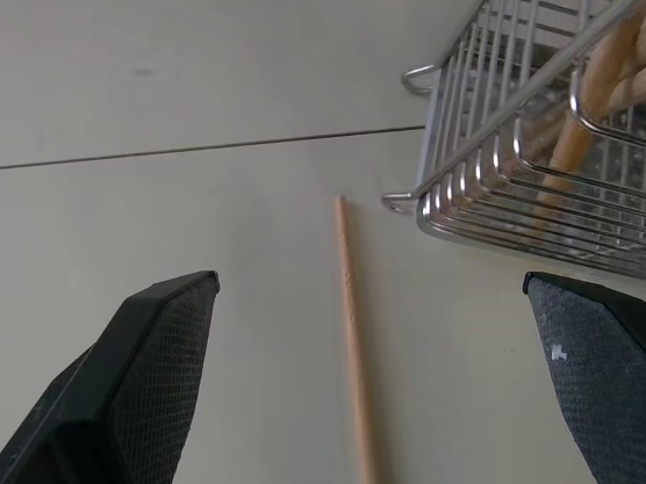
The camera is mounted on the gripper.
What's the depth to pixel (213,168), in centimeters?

Approx. 19.2 cm

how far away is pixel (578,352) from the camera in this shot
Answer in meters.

Approx. 0.081 m

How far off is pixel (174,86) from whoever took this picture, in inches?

Approx. 7.8 in

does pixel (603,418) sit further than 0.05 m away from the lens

Yes

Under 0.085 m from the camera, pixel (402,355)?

No

